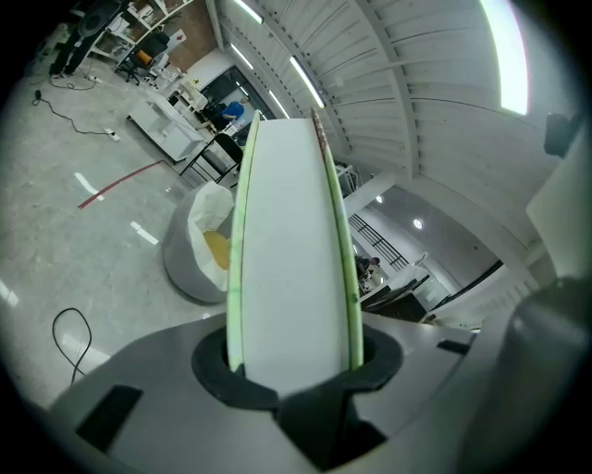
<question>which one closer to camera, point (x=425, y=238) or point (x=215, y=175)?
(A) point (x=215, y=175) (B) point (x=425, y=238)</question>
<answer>(A) point (x=215, y=175)</answer>
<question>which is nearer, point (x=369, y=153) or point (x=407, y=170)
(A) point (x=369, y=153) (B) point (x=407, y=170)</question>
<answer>(B) point (x=407, y=170)</answer>
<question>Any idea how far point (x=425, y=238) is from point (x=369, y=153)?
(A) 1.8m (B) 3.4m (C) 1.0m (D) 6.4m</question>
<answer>(D) 6.4m</answer>
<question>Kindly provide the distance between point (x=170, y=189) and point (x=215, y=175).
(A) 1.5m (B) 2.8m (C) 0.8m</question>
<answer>(A) 1.5m</answer>
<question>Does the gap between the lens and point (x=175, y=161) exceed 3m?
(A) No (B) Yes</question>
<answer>(A) No</answer>
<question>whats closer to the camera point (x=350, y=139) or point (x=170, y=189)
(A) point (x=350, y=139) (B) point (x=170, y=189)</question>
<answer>(B) point (x=170, y=189)</answer>
